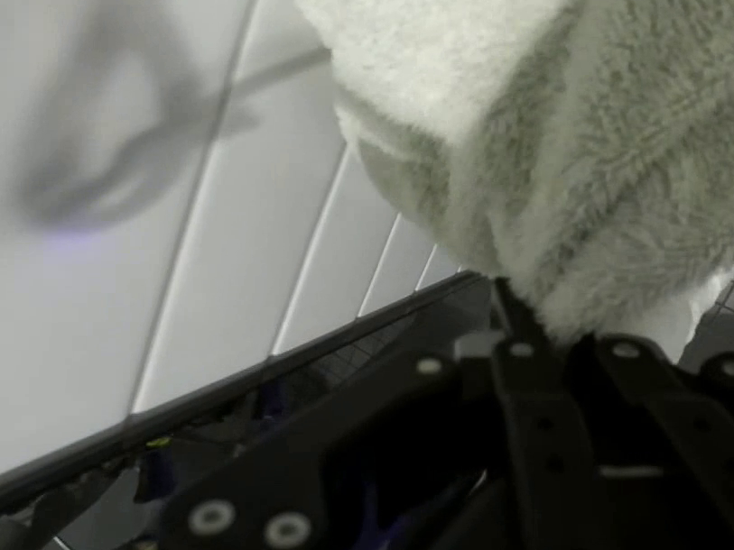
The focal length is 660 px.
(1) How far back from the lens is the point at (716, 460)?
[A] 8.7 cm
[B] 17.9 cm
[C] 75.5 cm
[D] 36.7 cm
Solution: [A]
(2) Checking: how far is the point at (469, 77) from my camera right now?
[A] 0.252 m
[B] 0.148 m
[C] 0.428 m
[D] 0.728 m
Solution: [B]
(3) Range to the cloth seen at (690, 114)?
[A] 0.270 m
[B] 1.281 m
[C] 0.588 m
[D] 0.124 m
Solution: [D]
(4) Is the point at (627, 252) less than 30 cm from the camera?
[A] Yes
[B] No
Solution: [A]
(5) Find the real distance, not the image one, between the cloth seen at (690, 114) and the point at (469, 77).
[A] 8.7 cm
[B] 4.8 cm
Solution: [B]
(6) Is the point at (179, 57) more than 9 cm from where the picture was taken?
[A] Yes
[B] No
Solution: [A]
